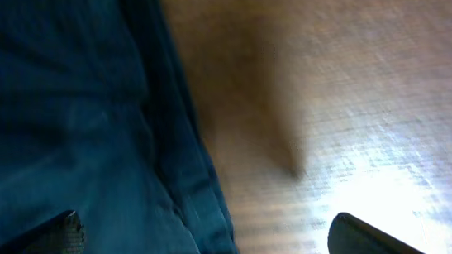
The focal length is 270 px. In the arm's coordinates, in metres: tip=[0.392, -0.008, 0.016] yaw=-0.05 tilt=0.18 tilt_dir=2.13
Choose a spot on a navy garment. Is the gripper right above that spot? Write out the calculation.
Navy garment: pixel (73, 137)
Spot straight below the gripper: (211, 189)
Offset right in the picture ≈ -0.062 m
Offset up in the picture ≈ 0.023 m
Picture right, in the arm's axes = (cos(yaw), sin(yaw)) = (cos(-0.05), sin(-0.05)) = (0.999, -0.050)
Picture up, in the arm's axes = (-sin(yaw), cos(yaw)) = (0.050, 0.999)
Move = offset right × picture right + offset up × picture up = -0.062 × (0.999, -0.050) + 0.023 × (0.050, 0.999) = (-0.061, 0.026) m
Target = tip + move = (0.392, -0.008) + (-0.061, 0.026) = (0.331, 0.018) m
Distance to move = √((-0.061)² + 0.026²) = 0.066 m
Lined up (within 0.02 m)? 0.066 ≥ 0.02, so no
